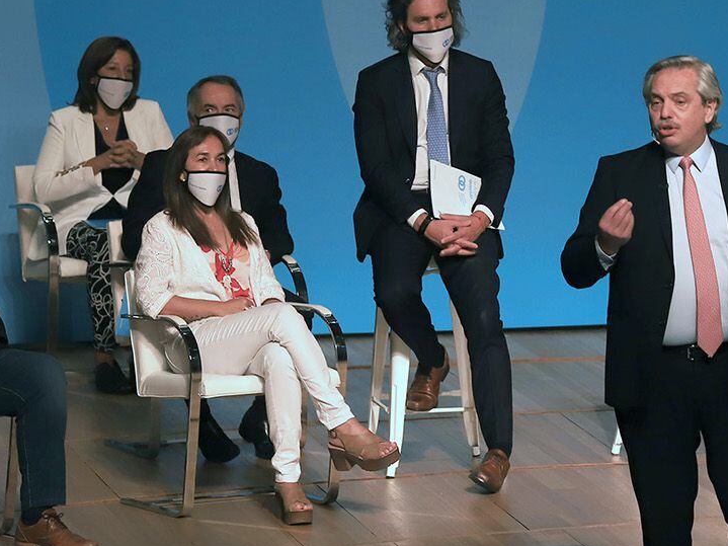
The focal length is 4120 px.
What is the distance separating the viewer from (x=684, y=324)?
9.33 m

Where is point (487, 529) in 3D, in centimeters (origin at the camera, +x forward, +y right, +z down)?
(1222, 37, 76)

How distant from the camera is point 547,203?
59.7 ft

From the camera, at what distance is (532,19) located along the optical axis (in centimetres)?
1792

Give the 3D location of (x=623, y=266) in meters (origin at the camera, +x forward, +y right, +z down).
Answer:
(9.38, 0.59, -0.01)

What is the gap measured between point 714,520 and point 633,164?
3.06m

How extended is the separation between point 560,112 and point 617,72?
306 millimetres

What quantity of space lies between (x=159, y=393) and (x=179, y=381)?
112 mm

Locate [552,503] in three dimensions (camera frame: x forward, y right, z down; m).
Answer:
(12.75, 0.58, 0.71)

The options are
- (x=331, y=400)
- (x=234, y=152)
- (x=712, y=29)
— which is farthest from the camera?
(x=712, y=29)

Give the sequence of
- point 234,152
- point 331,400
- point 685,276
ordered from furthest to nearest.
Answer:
1. point 234,152
2. point 331,400
3. point 685,276

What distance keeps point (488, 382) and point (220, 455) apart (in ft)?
4.10

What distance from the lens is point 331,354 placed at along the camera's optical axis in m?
17.0

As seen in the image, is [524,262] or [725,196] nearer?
[725,196]

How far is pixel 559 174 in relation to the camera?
1815 cm

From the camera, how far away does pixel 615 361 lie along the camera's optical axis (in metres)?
9.39

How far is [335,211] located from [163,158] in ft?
11.7

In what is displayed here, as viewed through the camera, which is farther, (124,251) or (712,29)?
(712,29)

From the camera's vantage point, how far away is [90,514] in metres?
12.6

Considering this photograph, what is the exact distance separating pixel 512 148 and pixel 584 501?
3098mm

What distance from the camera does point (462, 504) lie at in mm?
12781

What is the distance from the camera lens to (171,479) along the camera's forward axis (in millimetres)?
13468

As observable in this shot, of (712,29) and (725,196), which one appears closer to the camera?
(725,196)
